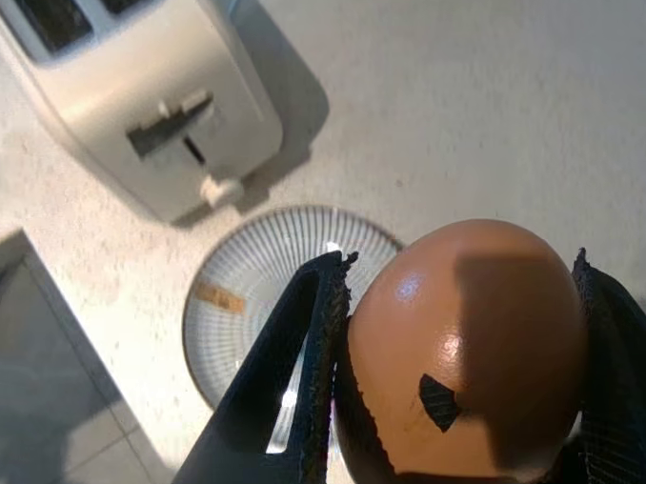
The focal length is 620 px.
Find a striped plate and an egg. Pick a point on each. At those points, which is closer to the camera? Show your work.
Striped plate: pixel (262, 288), depth: about 47.9 cm
Egg: pixel (464, 373), depth: about 9.1 cm
Depths: 9.1 < 47.9
Closer to the camera: egg
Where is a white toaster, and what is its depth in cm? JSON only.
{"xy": [139, 89], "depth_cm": 35.0}
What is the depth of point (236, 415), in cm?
8.5
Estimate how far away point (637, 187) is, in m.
0.49
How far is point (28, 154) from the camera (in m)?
0.51
